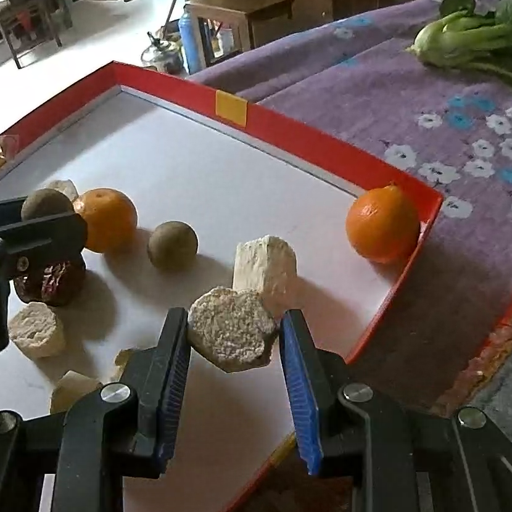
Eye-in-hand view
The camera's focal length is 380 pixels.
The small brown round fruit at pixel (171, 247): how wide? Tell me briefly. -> About 2.2cm across.
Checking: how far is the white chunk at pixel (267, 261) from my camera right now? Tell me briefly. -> About 14.3cm from the camera.
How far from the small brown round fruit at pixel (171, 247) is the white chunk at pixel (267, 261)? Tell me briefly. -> Around 4.5cm, point to point.
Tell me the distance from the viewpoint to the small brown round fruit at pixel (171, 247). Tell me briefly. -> Maybe 16.4cm.
